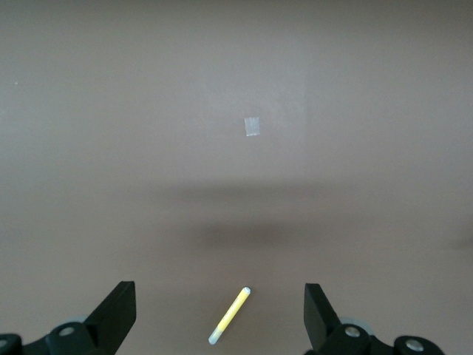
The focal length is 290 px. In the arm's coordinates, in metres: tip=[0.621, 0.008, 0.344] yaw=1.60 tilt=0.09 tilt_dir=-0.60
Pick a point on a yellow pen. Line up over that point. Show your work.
Yellow pen: pixel (245, 292)
Spot straight below the gripper: (243, 184)
Gap right in the picture ≈ 0.002 m
Gap up in the picture ≈ -0.200 m
Picture right, in the arm's axes = (cos(yaw), sin(yaw)) = (cos(1.60), sin(1.60)) = (-0.029, 1.000)
Picture up, in the arm's axes = (-sin(yaw), cos(yaw)) = (-1.000, -0.029)
Move = gap right * picture right + gap up * picture up = 0.002 * (-0.029, 1.000) + (-0.200) * (-1.000, -0.029) = (0.200, 0.008) m
Target = tip + move = (0.621, 0.008) + (0.200, 0.008) = (0.821, 0.016) m
Distance to move = sqrt(0.200^2 + 0.008^2) = 0.200 m
Lined up to begin with (within 0.02 m)? 0.200 >= 0.02, so no
